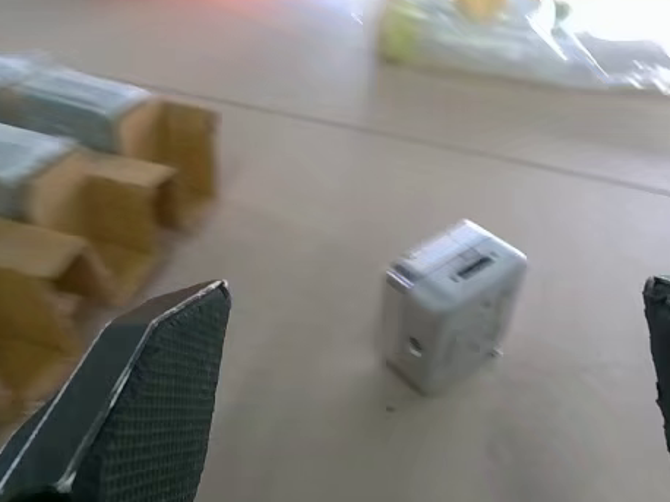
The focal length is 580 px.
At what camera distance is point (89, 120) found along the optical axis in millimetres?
210

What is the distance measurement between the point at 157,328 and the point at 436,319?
84 millimetres

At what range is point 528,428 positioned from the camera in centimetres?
15.4

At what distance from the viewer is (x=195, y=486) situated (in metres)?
0.08

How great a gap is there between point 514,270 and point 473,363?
32mm

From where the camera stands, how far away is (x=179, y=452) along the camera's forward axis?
77 millimetres

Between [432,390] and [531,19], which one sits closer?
[432,390]

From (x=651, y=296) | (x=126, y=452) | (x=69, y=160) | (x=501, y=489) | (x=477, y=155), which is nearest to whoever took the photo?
(x=126, y=452)

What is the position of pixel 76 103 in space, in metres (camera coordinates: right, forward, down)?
(-0.091, 0.212, -0.052)

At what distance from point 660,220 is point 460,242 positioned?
126 millimetres

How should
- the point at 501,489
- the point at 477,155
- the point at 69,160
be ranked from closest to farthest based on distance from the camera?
the point at 501,489 < the point at 69,160 < the point at 477,155

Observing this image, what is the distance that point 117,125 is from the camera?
20.8 cm

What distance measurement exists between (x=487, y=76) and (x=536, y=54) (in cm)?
3.1

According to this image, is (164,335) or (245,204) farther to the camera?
(245,204)

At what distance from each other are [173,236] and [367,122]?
0.412 ft

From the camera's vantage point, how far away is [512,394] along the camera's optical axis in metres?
0.16

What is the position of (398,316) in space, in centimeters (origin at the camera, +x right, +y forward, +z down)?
(1.7, 15.5, 1.8)

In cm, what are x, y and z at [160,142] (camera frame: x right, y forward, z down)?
(-6.4, 21.9, -4.0)

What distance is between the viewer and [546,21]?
12.70 inches

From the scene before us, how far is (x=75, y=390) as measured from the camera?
0.213 feet

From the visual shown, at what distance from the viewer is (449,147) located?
0.911 feet

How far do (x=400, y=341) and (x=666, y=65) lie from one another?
0.28 metres

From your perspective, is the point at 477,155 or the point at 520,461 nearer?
the point at 520,461
